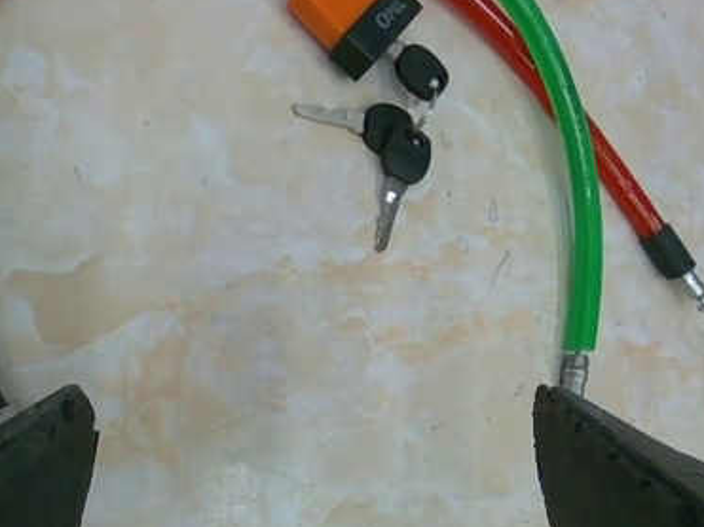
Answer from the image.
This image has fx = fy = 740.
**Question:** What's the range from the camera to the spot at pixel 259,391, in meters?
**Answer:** Roughly 0.261 m.

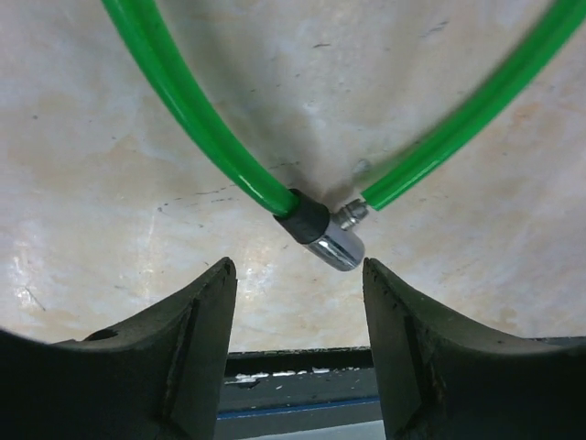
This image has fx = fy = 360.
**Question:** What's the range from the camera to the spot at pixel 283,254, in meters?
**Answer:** Roughly 0.203 m.

